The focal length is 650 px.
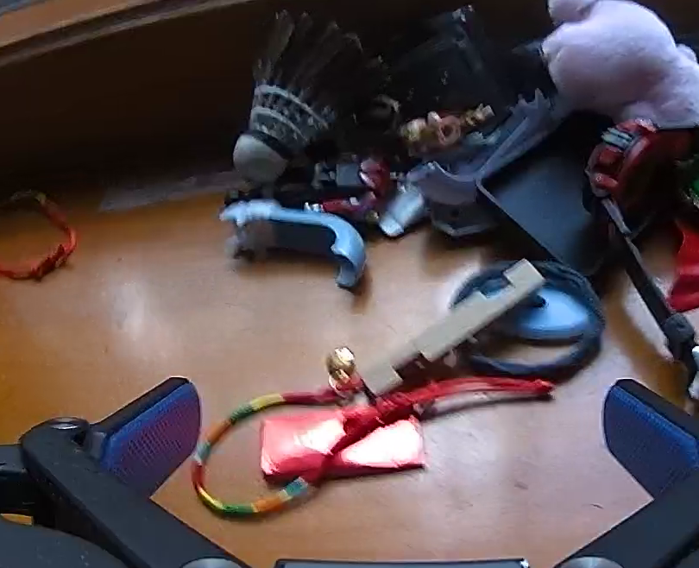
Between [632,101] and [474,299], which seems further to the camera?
[632,101]

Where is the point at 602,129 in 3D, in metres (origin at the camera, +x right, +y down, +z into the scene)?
(0.118, -0.072, 0.280)

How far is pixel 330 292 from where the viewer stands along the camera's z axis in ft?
0.912

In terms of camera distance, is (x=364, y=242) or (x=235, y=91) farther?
(x=235, y=91)

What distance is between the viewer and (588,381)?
220 millimetres

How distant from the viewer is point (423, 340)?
0.229 meters

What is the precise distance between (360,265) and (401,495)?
0.103 metres

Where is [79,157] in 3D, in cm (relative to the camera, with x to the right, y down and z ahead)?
(-17.4, -7.8, 38.5)

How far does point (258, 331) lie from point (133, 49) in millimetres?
188

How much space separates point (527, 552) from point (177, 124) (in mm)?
302

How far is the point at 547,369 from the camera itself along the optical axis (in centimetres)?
22.2

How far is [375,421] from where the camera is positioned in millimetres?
221

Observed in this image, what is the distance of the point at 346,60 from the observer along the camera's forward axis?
294 mm

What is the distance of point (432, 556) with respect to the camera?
188 millimetres

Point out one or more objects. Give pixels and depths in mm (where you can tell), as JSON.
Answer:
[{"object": "red packet", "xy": [294, 446], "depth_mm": 221}, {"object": "wooden clip", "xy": [467, 320], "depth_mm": 230}, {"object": "orange string", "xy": [15, 234]}, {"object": "lilac plush", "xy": [632, 63], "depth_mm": 258}]

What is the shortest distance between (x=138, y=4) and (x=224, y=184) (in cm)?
11.8

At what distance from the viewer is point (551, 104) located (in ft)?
0.920
